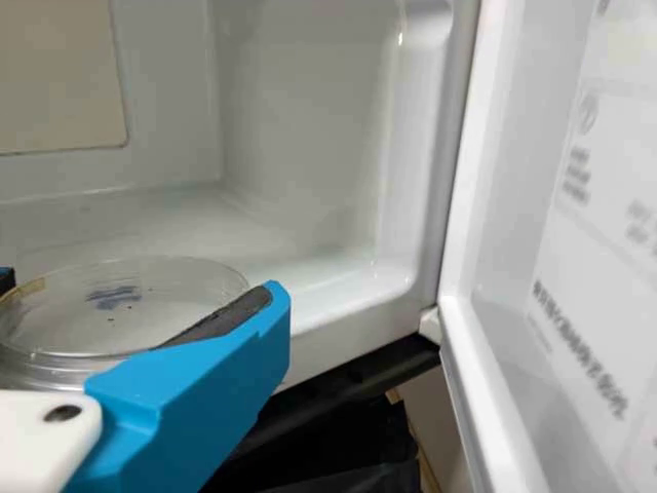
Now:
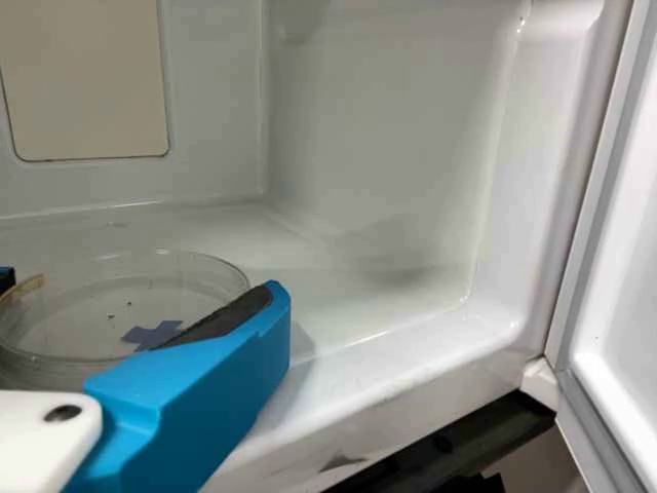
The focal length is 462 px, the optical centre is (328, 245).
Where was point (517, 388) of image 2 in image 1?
[416, 331]
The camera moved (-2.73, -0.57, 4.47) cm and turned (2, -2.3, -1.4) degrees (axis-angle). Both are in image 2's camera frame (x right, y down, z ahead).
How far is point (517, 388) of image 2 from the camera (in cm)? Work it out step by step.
Match in image 1: (416, 331)
Lens distortion: small
With the camera's turn undone = (416, 331) rotated by (-2, 2.3, 1.4) degrees = (434, 351)
Shift in x = 434 - 517 = -83 px
Pixels from centre = 434 - 328 = 106 px
Depth = (focal length * move right - pixels from centre * move ahead) / shift = (462 * (-2.73) - 106 * 4.47) / (-83) = (-1261.26 - 473.82) / (-83) = -1735.08 / (-83) = 20.9 cm
